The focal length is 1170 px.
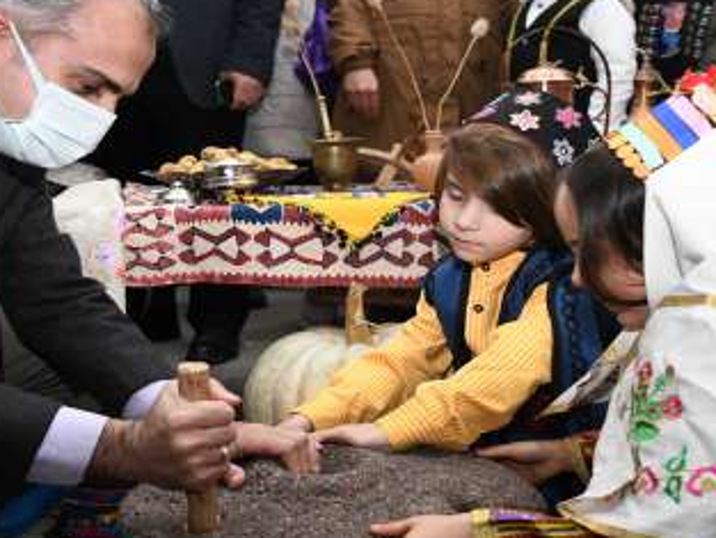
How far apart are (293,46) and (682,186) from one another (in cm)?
393

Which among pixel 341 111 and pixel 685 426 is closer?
pixel 685 426

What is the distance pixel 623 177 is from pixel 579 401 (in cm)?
65

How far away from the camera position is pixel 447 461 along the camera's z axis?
7.33ft

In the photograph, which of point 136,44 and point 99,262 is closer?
point 136,44

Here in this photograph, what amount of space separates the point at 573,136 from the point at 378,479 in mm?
1191

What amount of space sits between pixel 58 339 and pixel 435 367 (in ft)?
2.92

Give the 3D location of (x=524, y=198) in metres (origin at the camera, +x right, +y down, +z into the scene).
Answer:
(0.37, -0.16, 2.59)

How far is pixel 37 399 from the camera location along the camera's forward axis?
6.55 feet

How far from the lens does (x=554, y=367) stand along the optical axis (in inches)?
100

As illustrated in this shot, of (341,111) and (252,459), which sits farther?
(341,111)

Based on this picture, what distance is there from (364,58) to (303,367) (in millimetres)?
1714

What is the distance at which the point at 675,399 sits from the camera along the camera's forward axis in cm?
162

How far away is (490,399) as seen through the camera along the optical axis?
8.06 feet

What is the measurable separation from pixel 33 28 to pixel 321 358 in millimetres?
1557

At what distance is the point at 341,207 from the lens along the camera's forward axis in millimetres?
3528

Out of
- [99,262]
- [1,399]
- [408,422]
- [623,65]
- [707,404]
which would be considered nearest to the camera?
[707,404]

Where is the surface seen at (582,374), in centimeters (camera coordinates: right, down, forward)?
(48, 23, 254)

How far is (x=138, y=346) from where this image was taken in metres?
2.54

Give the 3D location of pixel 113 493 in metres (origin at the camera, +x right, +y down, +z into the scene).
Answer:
(-0.66, 0.61, 3.14)

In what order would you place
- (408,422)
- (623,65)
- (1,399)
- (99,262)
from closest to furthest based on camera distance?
(1,399) → (408,422) → (99,262) → (623,65)

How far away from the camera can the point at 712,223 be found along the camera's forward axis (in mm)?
1608

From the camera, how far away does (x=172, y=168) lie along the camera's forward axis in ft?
12.7
